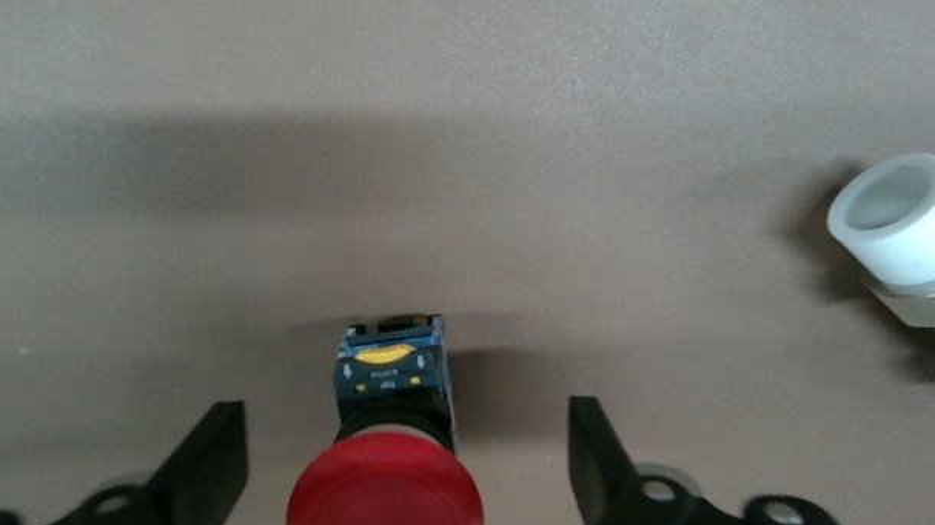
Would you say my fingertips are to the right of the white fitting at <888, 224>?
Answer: No
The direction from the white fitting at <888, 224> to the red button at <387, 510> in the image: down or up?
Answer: down
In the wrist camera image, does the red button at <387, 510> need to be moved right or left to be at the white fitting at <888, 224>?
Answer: right
